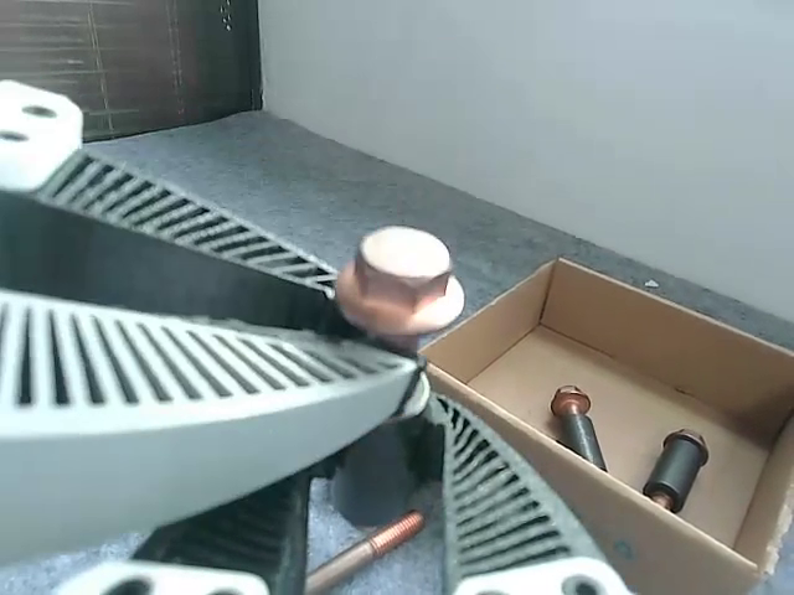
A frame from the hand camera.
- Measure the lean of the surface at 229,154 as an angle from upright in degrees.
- 90°
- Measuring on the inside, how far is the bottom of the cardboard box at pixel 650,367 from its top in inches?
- 2.0 inches
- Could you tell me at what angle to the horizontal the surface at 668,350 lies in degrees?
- 87°
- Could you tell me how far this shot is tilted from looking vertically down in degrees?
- 57°
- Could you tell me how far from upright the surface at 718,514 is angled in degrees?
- 89°
